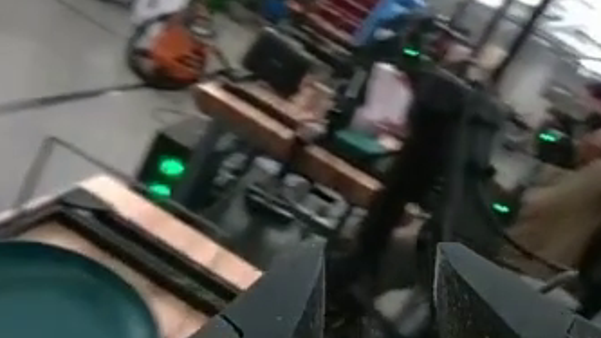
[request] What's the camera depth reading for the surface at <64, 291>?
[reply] Approx. 59 centimetres.
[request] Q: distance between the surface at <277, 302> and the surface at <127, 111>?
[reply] Approx. 398 centimetres.
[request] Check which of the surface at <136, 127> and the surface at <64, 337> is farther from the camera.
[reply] The surface at <136, 127>.
